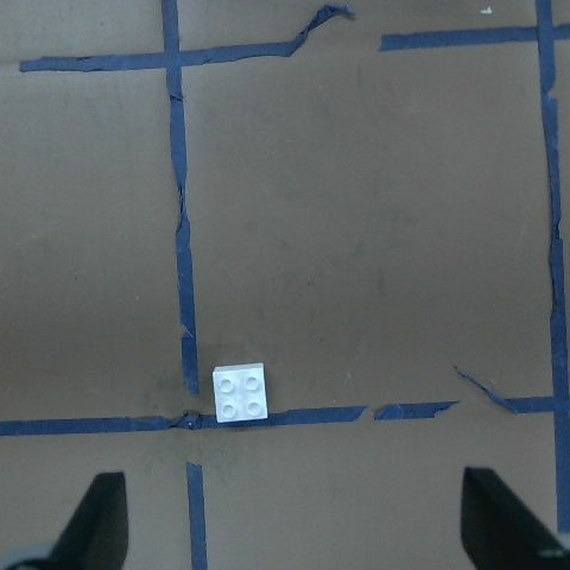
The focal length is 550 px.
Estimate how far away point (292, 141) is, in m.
0.359
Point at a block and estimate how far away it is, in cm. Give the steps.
Pixel: (239, 385)
Edge pixels: (237, 364), (242, 420)
Span in pixels = √((242 − 237)² + (420 − 364)²) = 56 px
Actual span ≈ 3.5 cm
Depth = focal length × actual span / span in pixels = 550 × 3.5 / 56 = 34.4 cm
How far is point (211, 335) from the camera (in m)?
0.364
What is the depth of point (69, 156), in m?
0.365
